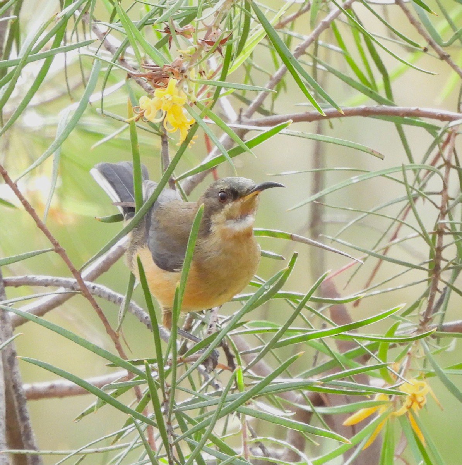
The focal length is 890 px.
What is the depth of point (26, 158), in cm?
48.2
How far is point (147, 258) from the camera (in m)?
0.453
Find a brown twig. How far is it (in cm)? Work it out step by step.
Pixel: (439, 233)
Edges: (424, 328), (454, 128)
Apparent span = sqrt((454 - 424)^2 + (328 - 128)^2) = 202 px
Physical span ≈ 7.4 cm
Depth = focal length * physical span / apparent span = 890 * 7.4 / 202 = 32.6 cm
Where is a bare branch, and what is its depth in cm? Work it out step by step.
Pixel: (64, 297)
Edges: (13, 326), (124, 248)
Apparent span = sqrt((124 - 13)^2 + (326 - 248)^2) = 136 px
Physical span ≈ 6.3 cm
Depth = focal length * physical span / apparent span = 890 * 6.3 / 136 = 41.2 cm
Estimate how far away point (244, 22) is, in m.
0.289
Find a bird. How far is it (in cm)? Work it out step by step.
Pixel: (172, 232)
Edges: (90, 172), (253, 274)
Apparent span = sqrt((253 - 90)^2 + (274 - 172)^2) = 192 px
Physical span ≈ 9.1 cm
Depth = focal length * physical span / apparent span = 890 * 9.1 / 192 = 42.2 cm
